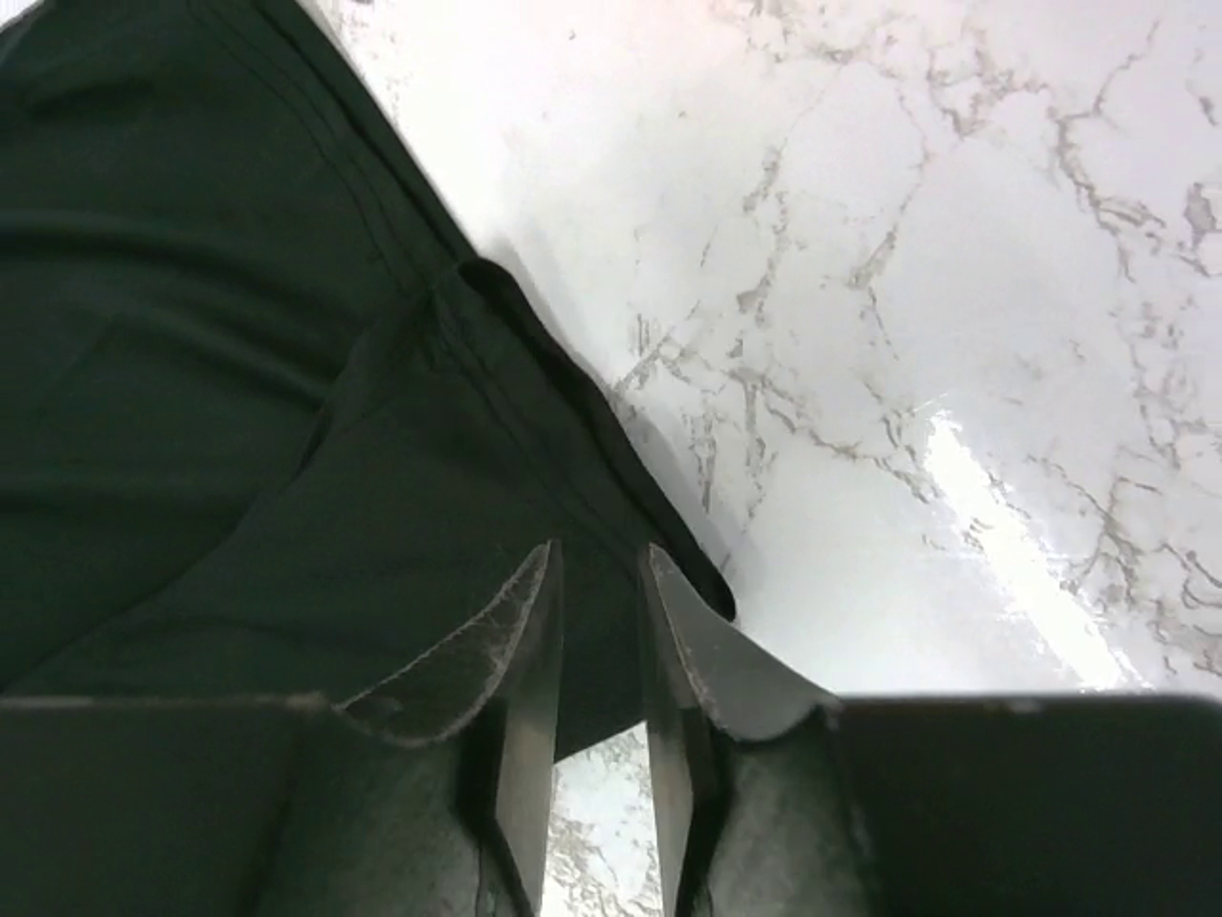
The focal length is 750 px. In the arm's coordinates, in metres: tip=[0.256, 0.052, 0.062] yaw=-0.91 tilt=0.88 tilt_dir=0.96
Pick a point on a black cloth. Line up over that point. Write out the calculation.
Black cloth: pixel (294, 425)
Going straight down, the gripper lands at: (662, 533)
Error right in the image ≈ -0.116 m
Error up in the image ≈ 0.030 m
Image right, in the arm's axes = (cos(yaw), sin(yaw)) = (cos(-0.91), sin(-0.91)) = (0.614, -0.790)
Image up, in the arm's axes = (-sin(yaw), cos(yaw)) = (0.790, 0.614)
Move = error right × image right + error up × image up = -0.116 × (0.614, -0.790) + 0.030 × (0.790, 0.614) = (-0.048, 0.110) m
Goal = tip + move = (0.256, 0.052) + (-0.048, 0.110) = (0.208, 0.162) m
Length of the move = √((-0.048)² + 0.110²) = 0.120 m
Lined up before the move (within 0.02 m)? 0.120 ≥ 0.02, so no
